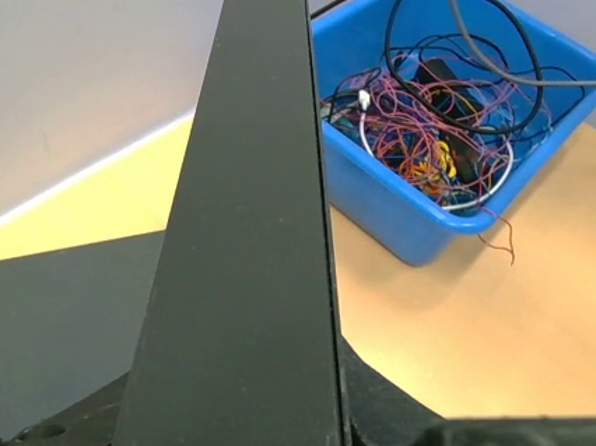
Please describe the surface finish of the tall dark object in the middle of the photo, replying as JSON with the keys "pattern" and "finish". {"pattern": "plain", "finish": "smooth"}
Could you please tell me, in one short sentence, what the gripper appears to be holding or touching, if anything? It appears to be holding or touching a large, flat-sided dark object, though the contact itself isn't clearly visible.
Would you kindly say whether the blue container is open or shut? Open at the top
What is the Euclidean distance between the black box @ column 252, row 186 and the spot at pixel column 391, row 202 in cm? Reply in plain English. The direct distance between the black box @ column 252, row 186 and the spot at pixel column 391, row 202 works out to 47 cm.
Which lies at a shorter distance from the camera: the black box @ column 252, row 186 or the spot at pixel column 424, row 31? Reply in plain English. Looking at the black box @ column 252, row 186 and the spot at pixel column 424, row 31, the camera sits closer to the black box @ column 252, row 186.
